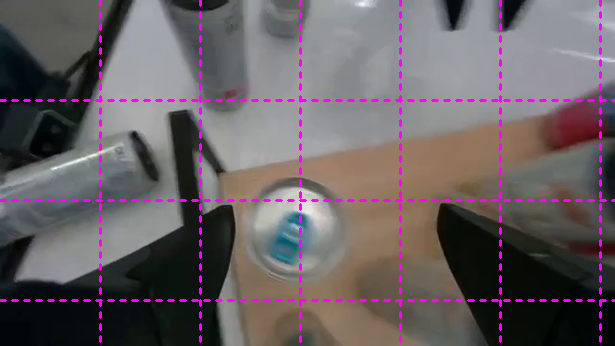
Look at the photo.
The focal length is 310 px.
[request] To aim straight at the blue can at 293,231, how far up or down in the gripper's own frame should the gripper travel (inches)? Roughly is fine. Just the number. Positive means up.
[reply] -1
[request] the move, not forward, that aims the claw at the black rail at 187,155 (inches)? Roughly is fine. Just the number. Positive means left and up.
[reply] [3, 0]
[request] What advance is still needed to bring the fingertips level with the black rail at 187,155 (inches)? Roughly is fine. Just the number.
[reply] 2
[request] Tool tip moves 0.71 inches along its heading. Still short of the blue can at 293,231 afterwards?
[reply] Yes.
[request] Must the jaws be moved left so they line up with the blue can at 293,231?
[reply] Yes.
